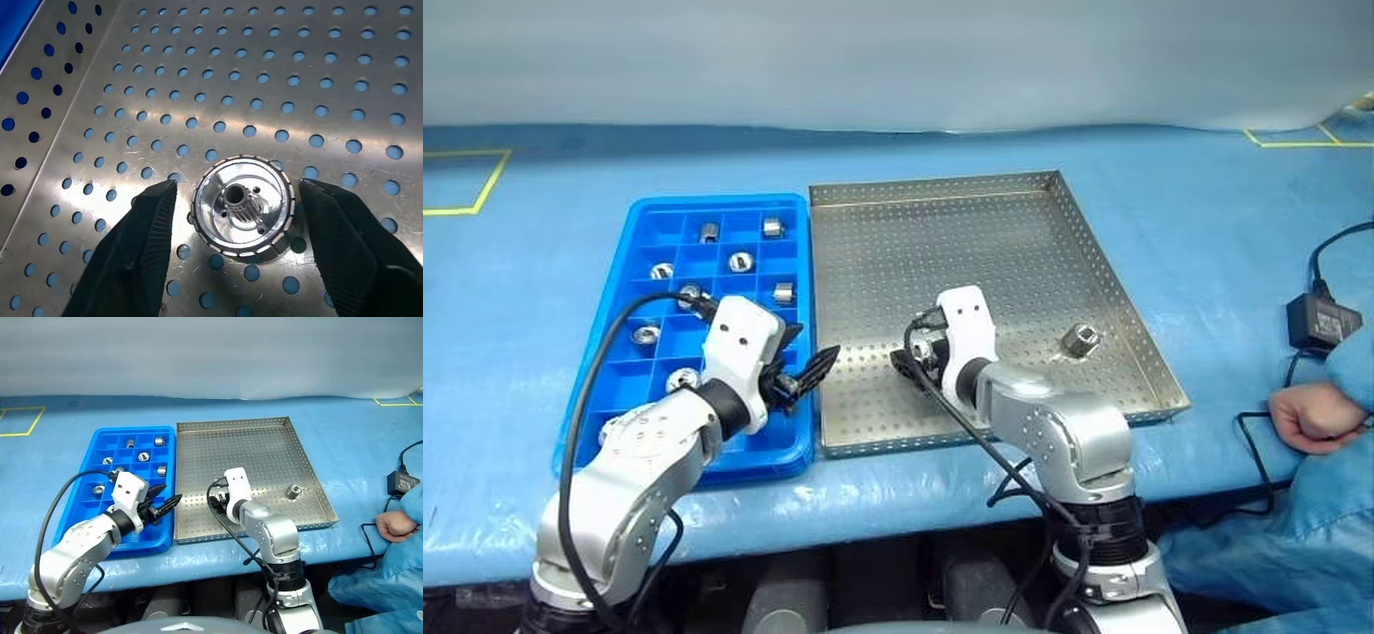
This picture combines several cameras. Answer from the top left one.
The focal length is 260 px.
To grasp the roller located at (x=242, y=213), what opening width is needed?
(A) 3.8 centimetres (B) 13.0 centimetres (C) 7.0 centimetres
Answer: (A) 3.8 centimetres
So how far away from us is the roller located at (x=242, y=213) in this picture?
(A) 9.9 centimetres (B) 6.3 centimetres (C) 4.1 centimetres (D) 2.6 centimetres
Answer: (A) 9.9 centimetres
